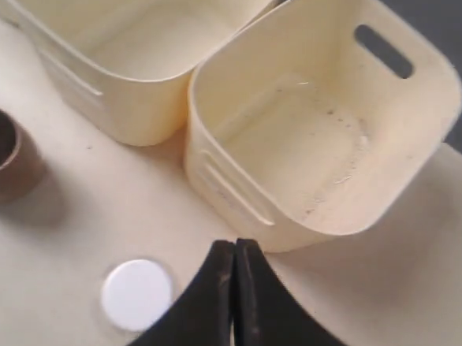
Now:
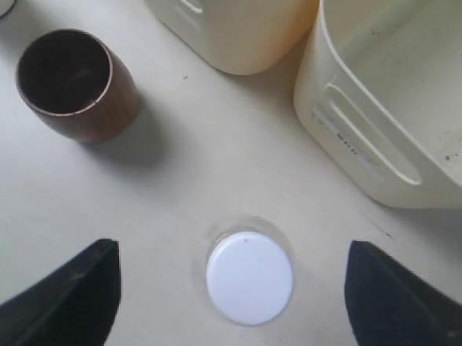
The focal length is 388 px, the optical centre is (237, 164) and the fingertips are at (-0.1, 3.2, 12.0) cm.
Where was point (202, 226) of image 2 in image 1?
[100, 268]
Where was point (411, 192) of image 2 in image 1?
[274, 233]
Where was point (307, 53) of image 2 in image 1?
[188, 129]
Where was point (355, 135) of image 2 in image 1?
[228, 191]
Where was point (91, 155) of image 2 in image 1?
out of view
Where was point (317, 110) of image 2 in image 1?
[199, 173]
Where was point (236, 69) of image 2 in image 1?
[134, 141]
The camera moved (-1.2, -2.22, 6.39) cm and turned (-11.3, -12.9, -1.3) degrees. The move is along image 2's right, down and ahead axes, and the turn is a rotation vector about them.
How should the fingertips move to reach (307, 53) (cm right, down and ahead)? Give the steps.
In image 1: (188, 129)
Lens distortion: small
Corrected for the turn = (188, 129) rotated by (11.3, 12.9, 1.3) degrees = (278, 49)
Disparity in x = 278 − 307 = -29 px
Pixels from centre = 278 − 237 = 41 px
Depth = (focal length × move right − pixels from centre × move ahead) / disparity = (388 × (-1.2) − 41 × 6.39) / (-29) = (-465.6 − 261.99) / (-29) = -727.59 / (-29) = 25.1 cm
Right of the camera = (x − centre x) × depth / focal length = (307 − 237) × 25.1 / 388 = 4.5 cm
Down from the camera = (y − centre y) × depth / focal length = (53 − 164) × 25.1 / 388 = -7.2 cm
Offset = (right, down, depth) − fingertips = (4.5, -7.2, 25.1) − (-0.1, 3.2, 12.0) = (4.6, -10.4, 13.1) cm
Is that point where the fingertips would close? no
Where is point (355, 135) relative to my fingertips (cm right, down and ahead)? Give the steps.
In image 1: (228, 191)
Lens distortion: small
Corrected for the turn = (228, 191) rotated by (11.3, 12.9, 1.3) degrees = (317, 114)
Disparity in x = 317 − 355 = -38 px
Pixels from centre = 317 − 237 = 80 px
Depth = (focal length × move right − pixels from centre × move ahead) / disparity = (388 × (-1.2) − 80 × 6.39) / (-38) = (-465.6 − 511.2) / (-38) = -976.8 / (-38) = 25.7 cm
Right of the camera = (x − centre x) × depth / focal length = (355 − 237) × 25.7 / 388 = 7.8 cm
Down from the camera = (y − centre y) × depth / focal length = (135 − 164) × 25.7 / 388 = -1.9 cm
Offset = (right, down, depth) − fingertips = (7.8, -1.9, 25.7) − (-0.1, 3.2, 12.0) = (7.9, -5.1, 13.7) cm
Is that point where the fingertips would close? no
